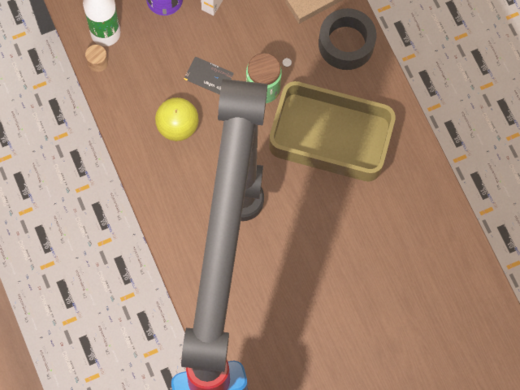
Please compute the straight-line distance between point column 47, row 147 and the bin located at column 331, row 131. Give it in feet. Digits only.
3.3

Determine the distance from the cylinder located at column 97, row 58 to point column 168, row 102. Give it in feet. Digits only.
0.6

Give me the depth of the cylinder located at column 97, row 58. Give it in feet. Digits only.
8.5

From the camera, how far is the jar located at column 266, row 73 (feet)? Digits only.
8.2

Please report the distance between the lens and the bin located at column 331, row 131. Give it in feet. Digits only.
8.5

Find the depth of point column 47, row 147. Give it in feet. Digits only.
10.9

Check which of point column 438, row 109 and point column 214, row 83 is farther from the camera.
point column 438, row 109

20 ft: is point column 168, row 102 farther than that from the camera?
No

